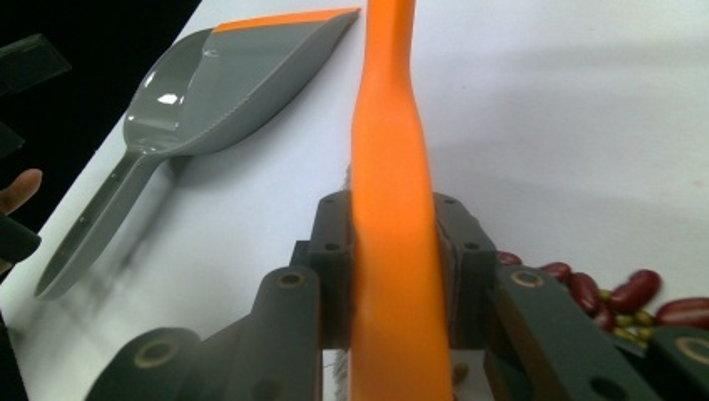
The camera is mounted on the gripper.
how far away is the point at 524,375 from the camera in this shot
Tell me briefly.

The point at 524,375 sits 62 millimetres from the camera.

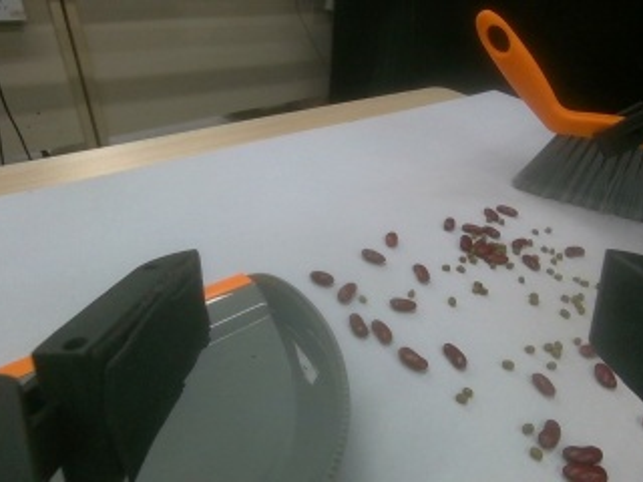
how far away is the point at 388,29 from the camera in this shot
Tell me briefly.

The point at 388,29 sits 1370 millimetres from the camera.

